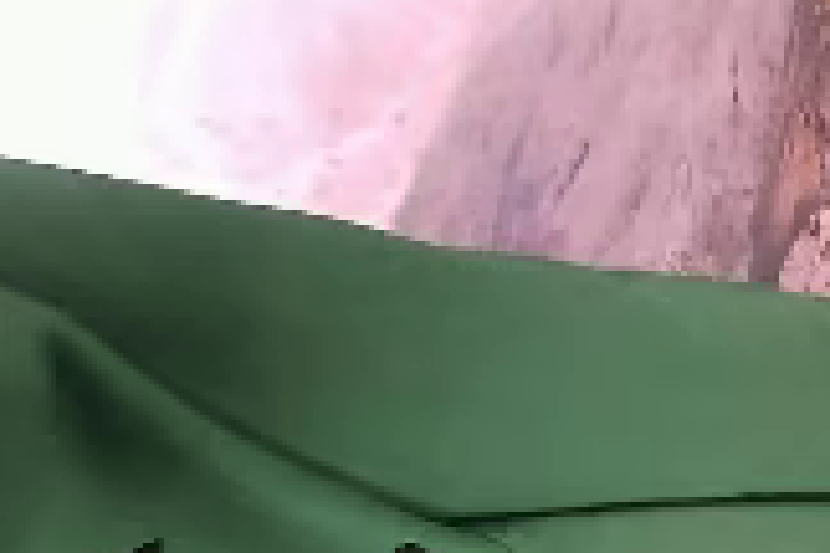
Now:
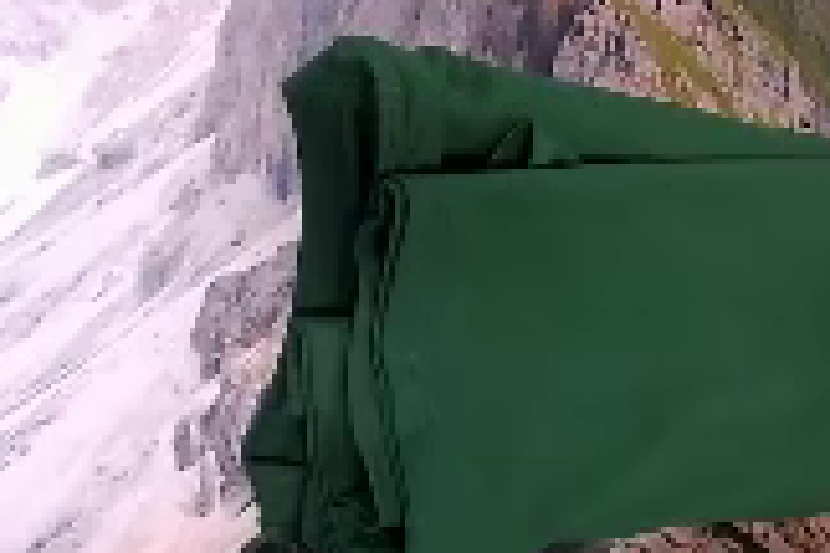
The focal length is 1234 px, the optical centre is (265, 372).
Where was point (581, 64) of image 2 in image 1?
[811, 274]
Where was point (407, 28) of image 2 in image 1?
[622, 220]
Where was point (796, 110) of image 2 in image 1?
out of view
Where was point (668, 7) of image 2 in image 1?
out of view
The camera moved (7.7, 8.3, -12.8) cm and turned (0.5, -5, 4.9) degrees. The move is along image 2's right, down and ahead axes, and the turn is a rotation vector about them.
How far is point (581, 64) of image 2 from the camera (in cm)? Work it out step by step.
In image 1: (811, 274)
Lens distortion: small
Without the rotation = (811, 274) rotated by (-0.5, 5, -4.9) degrees = (934, 228)
Parallax in x = 934 - 581 = 353 px
Pixels from centre = 934 - 265 = 669 px
Depth = (focal length · move right - pixels from centre · move ahead) / parallax = (1234 · 7.7 - 669 · (-12.8)) / 353 = (9501.8 - (-8563.2)) / 353 = 18065 / 353 = 51.2 cm
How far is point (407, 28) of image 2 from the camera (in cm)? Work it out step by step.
In image 1: (622, 220)
Lens distortion: small
Without the rotation = (622, 220) rotated by (-0.5, 5, -4.9) degrees = (727, 191)
Parallax in x = 727 - 407 = 320 px
Pixels from centre = 727 - 265 = 462 px
Depth = (focal length · move right - pixels from centre · move ahead) / parallax = (1234 · 7.7 - 462 · (-12.8)) / 320 = (9501.8 - (-5913.6)) / 320 = 15415.4 / 320 = 48.2 cm
